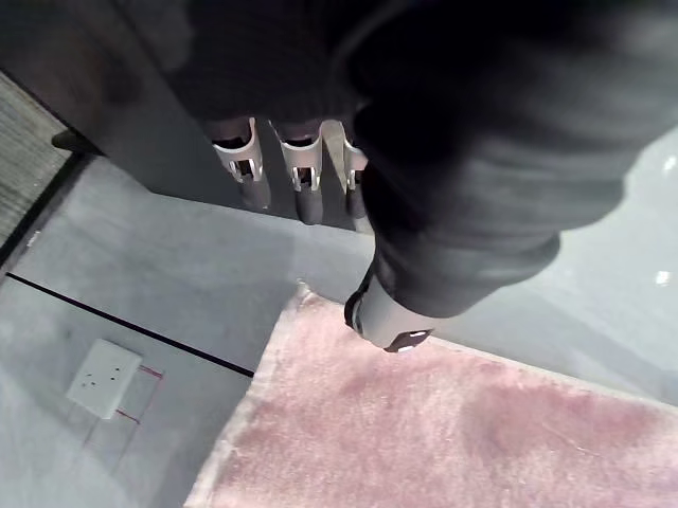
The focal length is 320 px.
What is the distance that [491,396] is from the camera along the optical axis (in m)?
0.264

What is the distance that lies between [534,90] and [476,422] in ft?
0.914

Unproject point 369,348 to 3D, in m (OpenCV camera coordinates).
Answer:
(0.021, 0.081, 0.303)

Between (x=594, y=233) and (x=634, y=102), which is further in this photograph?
(x=594, y=233)

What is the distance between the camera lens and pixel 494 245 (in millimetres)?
64

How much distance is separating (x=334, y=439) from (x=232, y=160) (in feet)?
0.824

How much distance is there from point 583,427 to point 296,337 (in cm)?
24.9

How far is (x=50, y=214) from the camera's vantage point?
23.92 inches

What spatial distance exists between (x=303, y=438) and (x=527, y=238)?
0.291 meters

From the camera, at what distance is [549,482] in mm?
238

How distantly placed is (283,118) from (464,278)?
2.35 inches

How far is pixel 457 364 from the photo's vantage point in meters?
0.282

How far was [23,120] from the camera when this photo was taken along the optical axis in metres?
0.577

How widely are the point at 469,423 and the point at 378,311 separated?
22.0 centimetres

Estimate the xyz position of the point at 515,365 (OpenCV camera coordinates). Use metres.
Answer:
(0.144, 0.087, 0.272)

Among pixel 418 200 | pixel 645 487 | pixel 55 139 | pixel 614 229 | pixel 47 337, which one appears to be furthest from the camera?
pixel 55 139

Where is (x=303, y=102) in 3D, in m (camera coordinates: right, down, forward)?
(-0.010, -0.037, 0.074)

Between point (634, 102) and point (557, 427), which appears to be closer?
point (634, 102)

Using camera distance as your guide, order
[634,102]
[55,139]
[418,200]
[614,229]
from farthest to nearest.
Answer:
[55,139], [614,229], [418,200], [634,102]

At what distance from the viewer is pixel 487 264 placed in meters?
0.068

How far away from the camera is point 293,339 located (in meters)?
0.321

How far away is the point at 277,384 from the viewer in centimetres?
30.6
